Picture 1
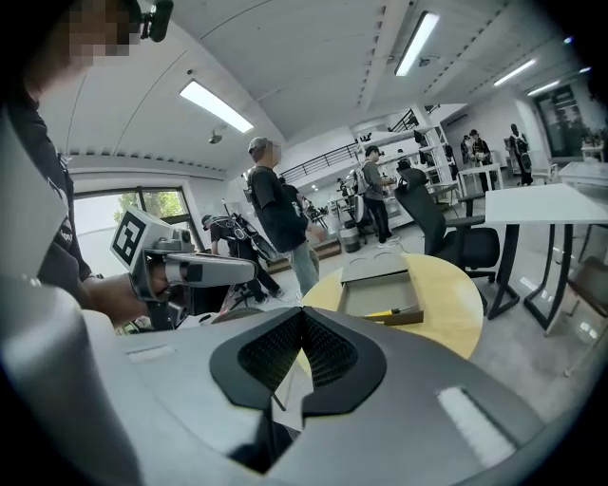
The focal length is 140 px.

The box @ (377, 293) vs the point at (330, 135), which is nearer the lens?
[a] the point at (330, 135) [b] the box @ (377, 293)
[b] the box @ (377, 293)
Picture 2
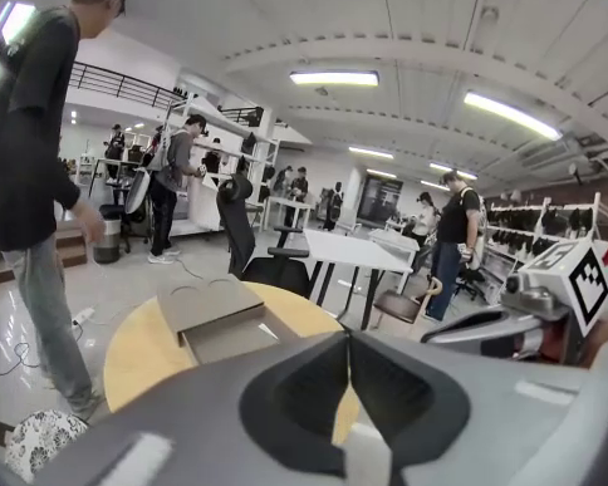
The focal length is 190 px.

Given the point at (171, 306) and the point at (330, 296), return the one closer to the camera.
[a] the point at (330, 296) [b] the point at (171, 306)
[b] the point at (171, 306)
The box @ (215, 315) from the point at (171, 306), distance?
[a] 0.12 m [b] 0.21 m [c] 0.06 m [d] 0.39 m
[a] 0.12 m
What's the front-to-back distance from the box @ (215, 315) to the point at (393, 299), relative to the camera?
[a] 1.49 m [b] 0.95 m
[b] 0.95 m
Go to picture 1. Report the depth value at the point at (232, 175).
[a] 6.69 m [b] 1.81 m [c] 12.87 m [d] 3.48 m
[d] 3.48 m
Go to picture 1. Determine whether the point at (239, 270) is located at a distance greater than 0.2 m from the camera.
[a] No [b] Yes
[a] No
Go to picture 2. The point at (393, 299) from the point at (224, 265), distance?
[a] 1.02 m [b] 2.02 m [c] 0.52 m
[b] 2.02 m
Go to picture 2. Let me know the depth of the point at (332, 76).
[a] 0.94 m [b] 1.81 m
[b] 1.81 m
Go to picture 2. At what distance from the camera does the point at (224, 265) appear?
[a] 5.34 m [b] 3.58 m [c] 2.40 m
[c] 2.40 m
